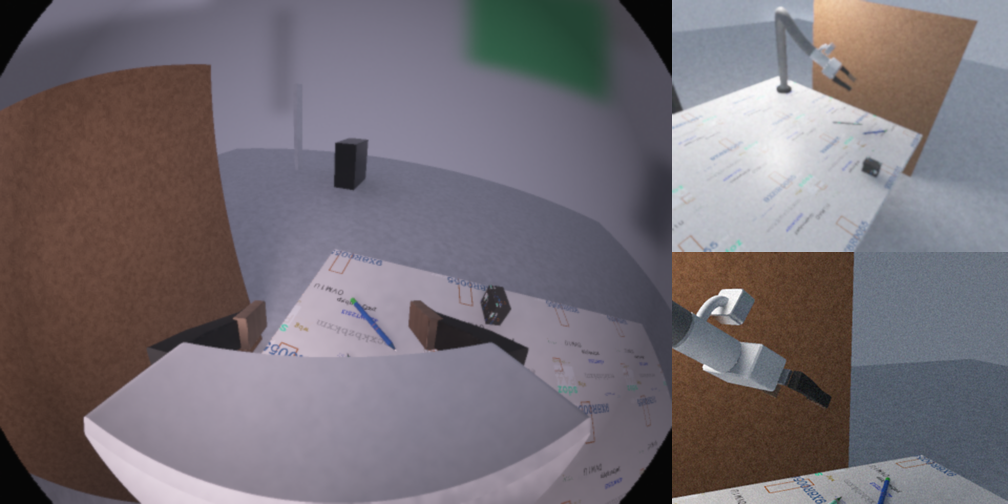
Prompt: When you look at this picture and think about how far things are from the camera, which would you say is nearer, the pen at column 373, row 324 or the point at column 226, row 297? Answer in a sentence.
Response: The pen at column 373, row 324 is closer.

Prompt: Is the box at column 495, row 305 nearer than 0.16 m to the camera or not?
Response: no

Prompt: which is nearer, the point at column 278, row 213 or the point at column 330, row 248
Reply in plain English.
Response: The point at column 330, row 248, by the look of it.

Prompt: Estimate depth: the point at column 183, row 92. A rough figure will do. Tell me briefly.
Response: 0.37 m or so.

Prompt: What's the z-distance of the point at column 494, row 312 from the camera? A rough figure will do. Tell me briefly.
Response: Approximately 0.34 m.

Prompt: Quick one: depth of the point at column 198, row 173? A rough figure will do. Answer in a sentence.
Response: That's 0.50 m.

